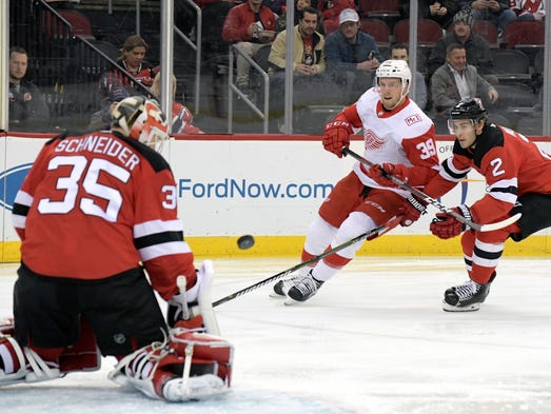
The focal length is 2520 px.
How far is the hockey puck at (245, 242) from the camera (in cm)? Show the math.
Edge pixels: (236, 242), (255, 242)
Physical size ≈ 9.7 cm
Size in the image = 255 - 236 = 19 px
Distance from the camera = focal length * physical size / size in the image = 2520 * 9.7 / 19 = 1286.5 cm
